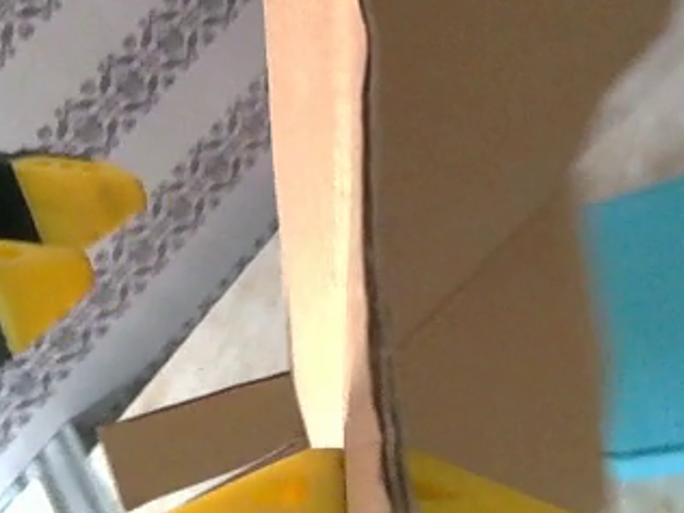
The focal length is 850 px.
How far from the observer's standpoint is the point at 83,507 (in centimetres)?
82.6

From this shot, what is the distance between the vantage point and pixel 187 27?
83.9 centimetres

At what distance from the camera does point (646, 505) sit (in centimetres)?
51.7

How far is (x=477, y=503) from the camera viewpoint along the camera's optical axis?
7.9 cm

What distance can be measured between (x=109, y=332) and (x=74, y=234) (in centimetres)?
52.5

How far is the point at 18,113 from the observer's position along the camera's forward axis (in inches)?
30.84

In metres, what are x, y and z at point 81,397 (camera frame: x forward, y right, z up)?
(0.919, -0.276, -0.147)

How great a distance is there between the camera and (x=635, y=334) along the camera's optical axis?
1.801 feet

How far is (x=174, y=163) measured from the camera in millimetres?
882

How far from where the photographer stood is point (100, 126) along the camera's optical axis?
2.719 feet

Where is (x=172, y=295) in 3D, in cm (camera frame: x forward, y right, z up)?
(93.3, -18.4, -4.1)

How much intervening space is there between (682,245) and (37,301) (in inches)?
16.68

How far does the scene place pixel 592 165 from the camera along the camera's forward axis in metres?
0.69

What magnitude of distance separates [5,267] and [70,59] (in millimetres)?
554

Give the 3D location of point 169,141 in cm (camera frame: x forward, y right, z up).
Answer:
(87.3, -17.8, 11.9)
